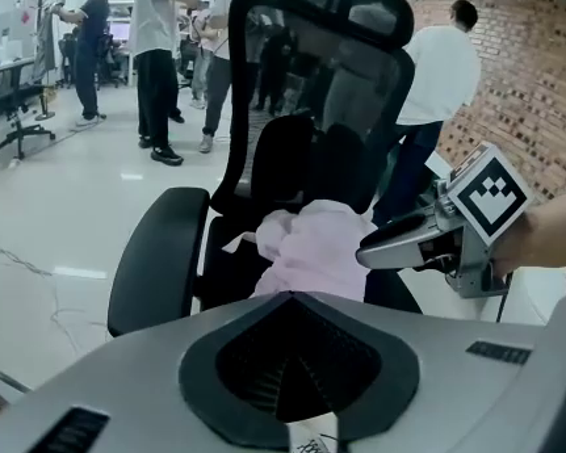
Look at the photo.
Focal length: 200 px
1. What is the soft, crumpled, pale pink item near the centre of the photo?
It appears to be a piece of fabric, possibly a garment.
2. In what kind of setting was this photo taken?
It was taken indoors, in what appears to be an office or similar workspace.
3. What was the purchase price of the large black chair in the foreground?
The purchase price of the chair cannot be determined from the photo.
4. Quick one: depth of the point at 141,197 in cm? No need to be exact.
~113 cm
5. Which is closer to the camera if you compare the point at 451,152 and the office chair at 323,121?
the office chair at 323,121
6. Tell me the distance between the camera and the point at 391,240. (Unit: cm) No need to be exact.
~21 cm
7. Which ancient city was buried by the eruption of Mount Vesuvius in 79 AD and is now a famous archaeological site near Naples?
The city was Pompeii, although nearby Herculaneum was buried in the same eruption.
8. dist the office chair at 323,121 to the point at 141,197 in cm? No need to be exact.
~123 cm
